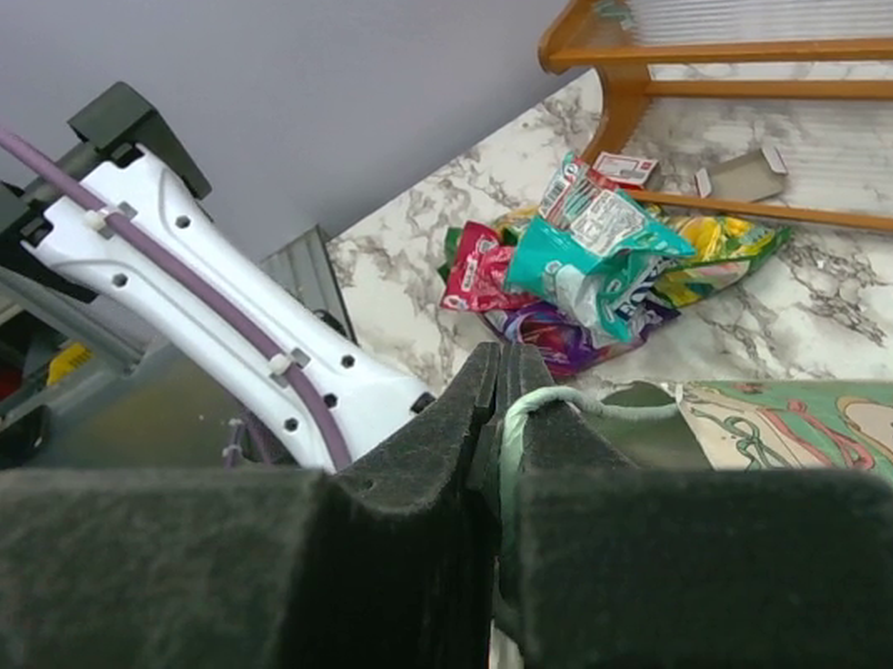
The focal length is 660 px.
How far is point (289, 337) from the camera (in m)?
0.279
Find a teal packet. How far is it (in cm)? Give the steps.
Pixel: (591, 252)
Edges: (534, 218), (646, 294)
Apparent span = √((646 − 534)² + (294 − 218)²) = 135 px
Actual span ≈ 11.1 cm
Distance from the camera = focal length × actual span / apparent span = 660 × 11.1 / 135 = 54.3 cm
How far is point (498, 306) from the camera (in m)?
0.582
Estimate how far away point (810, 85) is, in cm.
66.6
